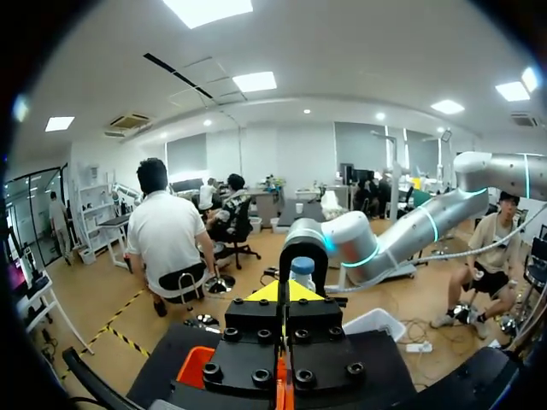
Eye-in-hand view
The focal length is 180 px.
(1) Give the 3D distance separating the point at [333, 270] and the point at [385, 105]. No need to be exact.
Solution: I get 332 cm.
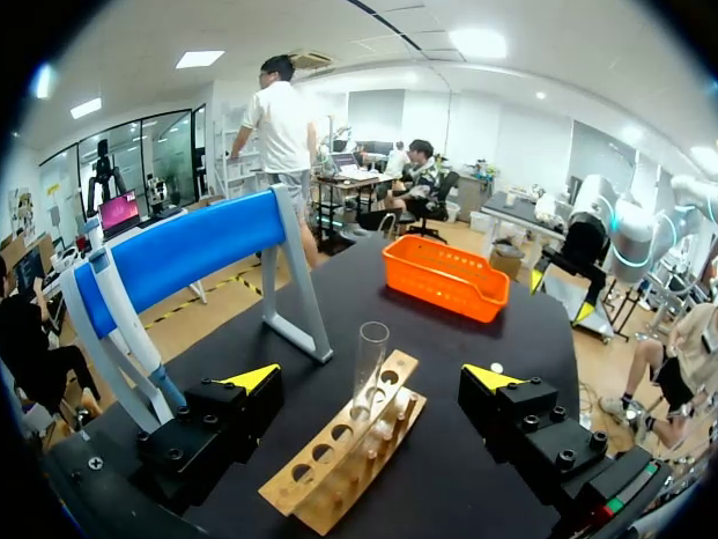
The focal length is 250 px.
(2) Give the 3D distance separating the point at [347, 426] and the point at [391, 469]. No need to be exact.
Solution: I get 10 cm.
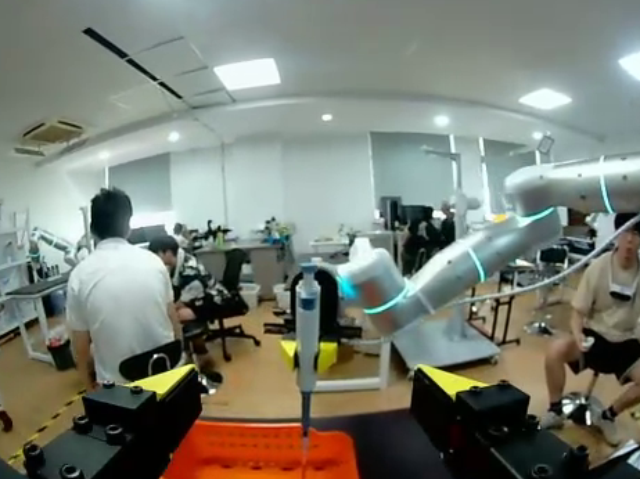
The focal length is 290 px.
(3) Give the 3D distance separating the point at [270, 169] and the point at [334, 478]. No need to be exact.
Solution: I get 499 cm.
